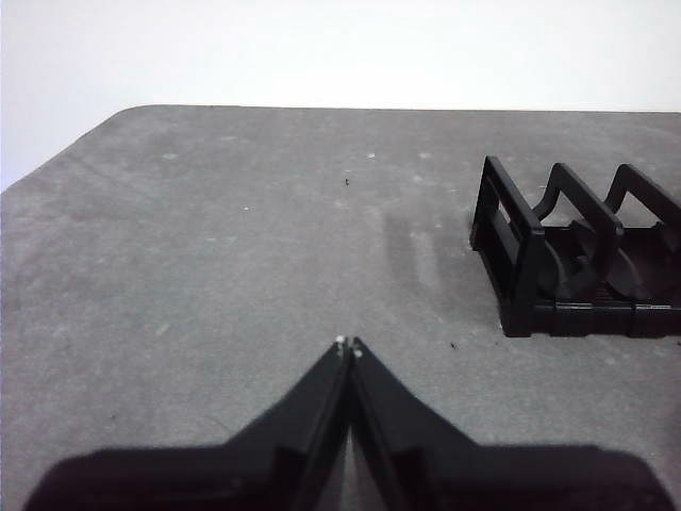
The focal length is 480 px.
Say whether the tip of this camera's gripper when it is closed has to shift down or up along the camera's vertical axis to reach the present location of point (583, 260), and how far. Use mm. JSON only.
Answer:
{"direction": "up", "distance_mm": 24}

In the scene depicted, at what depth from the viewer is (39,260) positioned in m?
0.375

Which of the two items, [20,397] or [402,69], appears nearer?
[20,397]

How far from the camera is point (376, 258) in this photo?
15.19 inches

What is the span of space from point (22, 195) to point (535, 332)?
0.476 m

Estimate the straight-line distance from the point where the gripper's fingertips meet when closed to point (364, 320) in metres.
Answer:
0.189

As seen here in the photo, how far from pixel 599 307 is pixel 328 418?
27.1 cm

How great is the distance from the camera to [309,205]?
0.461m

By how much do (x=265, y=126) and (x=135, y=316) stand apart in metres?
0.406

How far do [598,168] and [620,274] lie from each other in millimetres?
267

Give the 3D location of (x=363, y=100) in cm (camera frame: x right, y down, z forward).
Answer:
(2.3, -24.1, 74.8)

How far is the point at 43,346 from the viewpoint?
0.296m

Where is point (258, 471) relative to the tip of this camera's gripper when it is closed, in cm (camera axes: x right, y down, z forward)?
(-1.0, -0.3, -7.9)

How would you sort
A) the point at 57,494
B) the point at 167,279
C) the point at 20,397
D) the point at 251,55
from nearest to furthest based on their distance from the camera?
the point at 57,494 < the point at 20,397 < the point at 167,279 < the point at 251,55

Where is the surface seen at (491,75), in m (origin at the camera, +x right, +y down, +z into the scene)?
(0.214, -0.273, 0.730)

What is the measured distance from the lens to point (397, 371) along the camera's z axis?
284 mm

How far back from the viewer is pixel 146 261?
0.375 m

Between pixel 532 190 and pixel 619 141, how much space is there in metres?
0.222

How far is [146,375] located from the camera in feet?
0.912

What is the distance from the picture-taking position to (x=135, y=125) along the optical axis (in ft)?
2.168

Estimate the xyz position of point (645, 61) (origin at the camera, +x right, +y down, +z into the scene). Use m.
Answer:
(0.439, -0.289, 0.717)

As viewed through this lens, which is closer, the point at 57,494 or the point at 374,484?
the point at 57,494

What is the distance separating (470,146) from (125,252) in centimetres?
42.2

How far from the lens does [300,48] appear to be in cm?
70.4

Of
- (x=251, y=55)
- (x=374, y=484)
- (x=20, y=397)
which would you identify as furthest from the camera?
(x=251, y=55)

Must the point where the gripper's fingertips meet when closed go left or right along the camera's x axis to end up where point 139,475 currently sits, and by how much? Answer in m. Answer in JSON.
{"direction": "left", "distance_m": 0.023}
